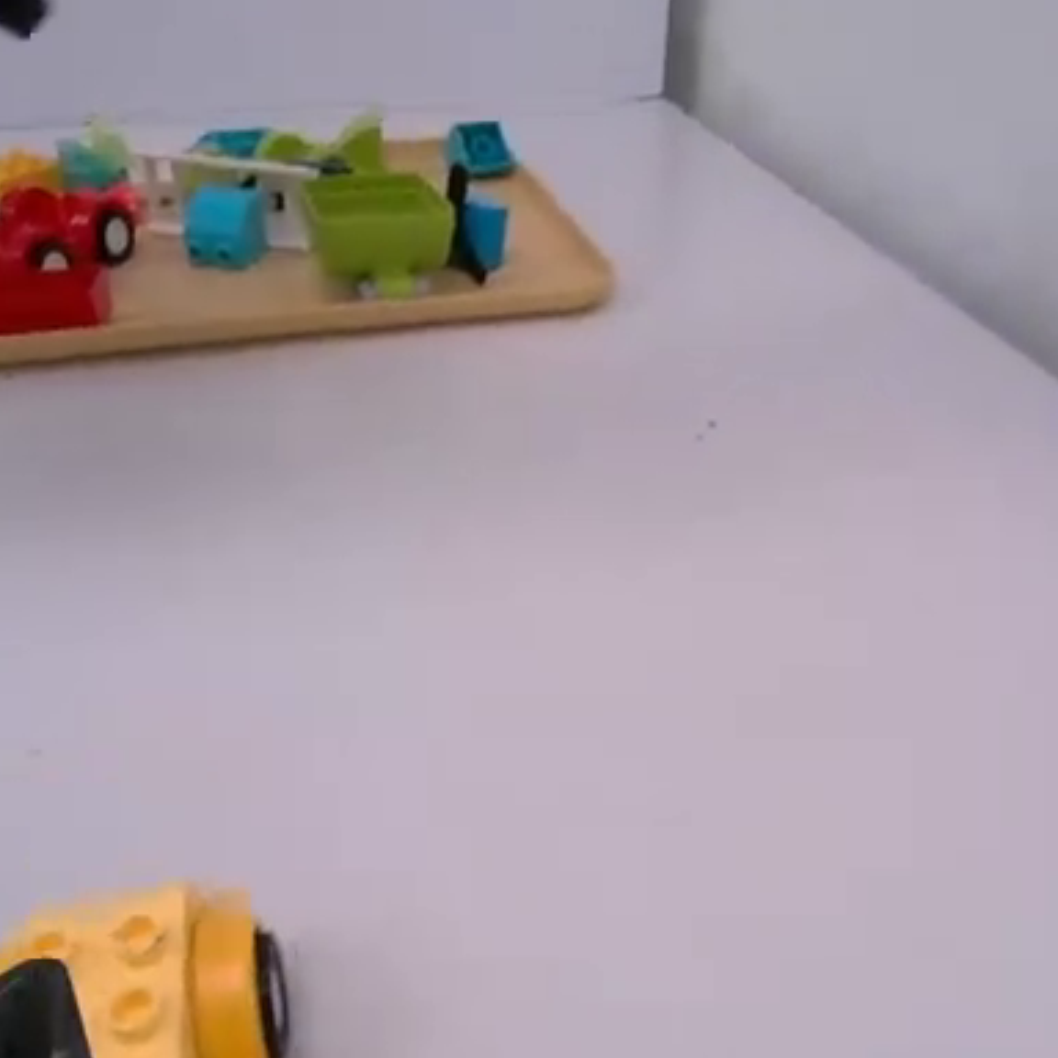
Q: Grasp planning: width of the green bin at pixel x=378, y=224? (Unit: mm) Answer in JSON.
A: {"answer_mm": 66}
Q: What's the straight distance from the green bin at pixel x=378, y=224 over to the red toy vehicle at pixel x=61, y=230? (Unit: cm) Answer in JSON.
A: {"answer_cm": 16.0}
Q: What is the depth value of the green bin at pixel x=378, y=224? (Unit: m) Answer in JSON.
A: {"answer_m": 0.494}
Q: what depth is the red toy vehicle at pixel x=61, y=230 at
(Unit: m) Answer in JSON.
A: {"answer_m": 0.518}
